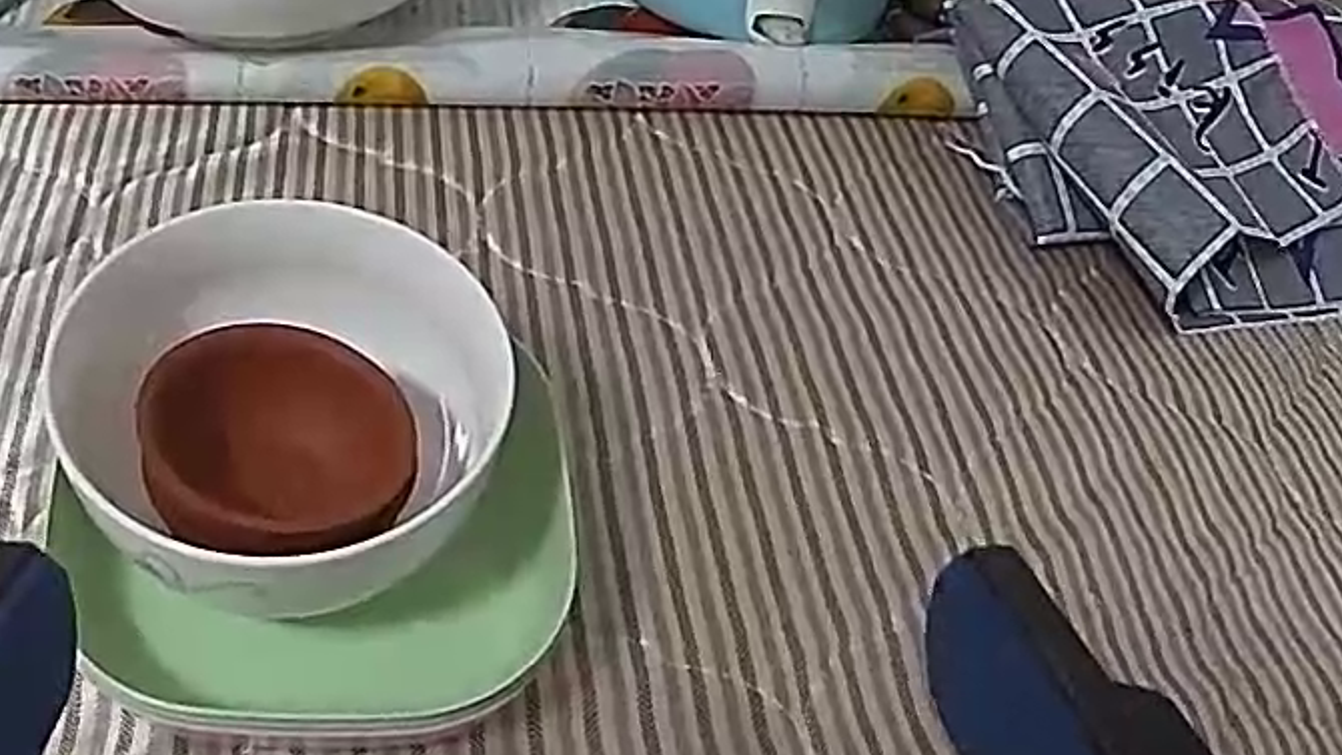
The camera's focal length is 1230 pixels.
**Question:** Tell me how wide the white bowl at <337, 271> is. Answer in inches.
**Answer:** 4.8 in.

**Question:** Let me know the depth of the brown clay bowl at <281, 443>. Answer in inches.
**Answer:** 12.3 in.

